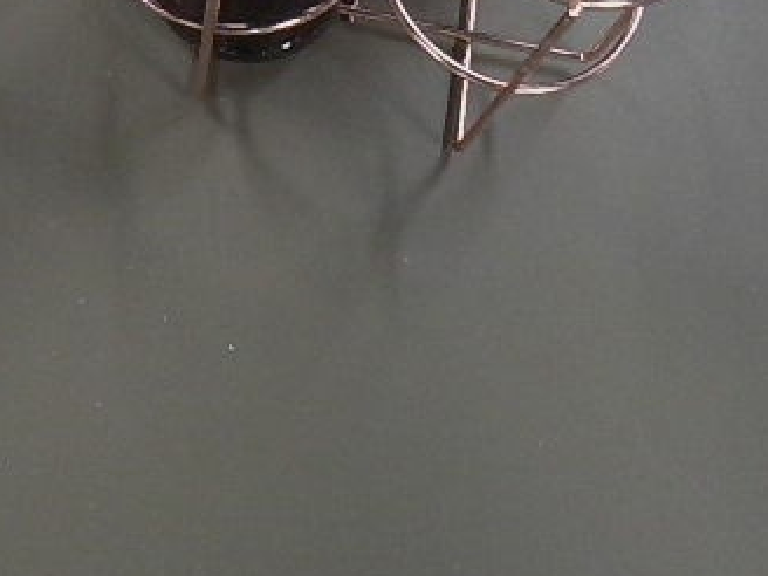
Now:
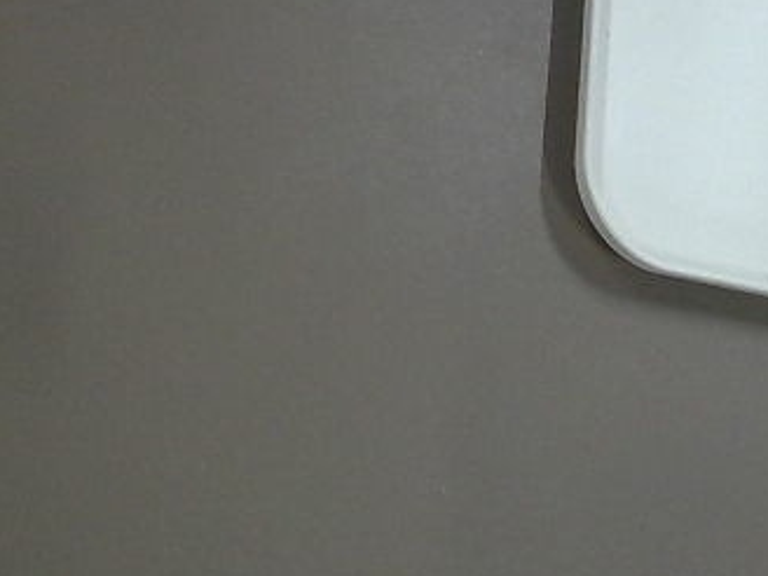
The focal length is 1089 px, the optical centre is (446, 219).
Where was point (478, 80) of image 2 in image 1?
out of view
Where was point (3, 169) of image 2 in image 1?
[666, 486]
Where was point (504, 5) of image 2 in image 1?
out of view
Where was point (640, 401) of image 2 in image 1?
out of view
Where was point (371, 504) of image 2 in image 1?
out of view
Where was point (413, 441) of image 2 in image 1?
out of view
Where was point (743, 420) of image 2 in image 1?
out of view
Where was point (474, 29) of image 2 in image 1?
out of view
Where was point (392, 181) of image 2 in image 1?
out of view
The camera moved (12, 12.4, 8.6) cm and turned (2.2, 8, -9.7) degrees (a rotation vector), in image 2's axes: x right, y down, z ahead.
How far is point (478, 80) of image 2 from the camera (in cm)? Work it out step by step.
Same point in image 1: out of view, so can't triangulate
Depth ≈ 35.1 cm
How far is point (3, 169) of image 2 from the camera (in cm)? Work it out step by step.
Same point in image 1: (666, 486)
Lens distortion: small
Corrected for the turn = (666, 486) rotated by (-2.2, -8, 9.7) degrees = (462, 547)
Disparity in x = 462 − 3 = 459 px
Pixels from centre = 462 − 446 = 16 px
Depth = (focal length × move right − pixels from centre × move ahead) ÷ disparity = (1089 × 12 − 16 × 8.6) ÷ 459 = (13068 − 137.6) ÷ 459 = 12930.4 ÷ 459 = 28.2 cm
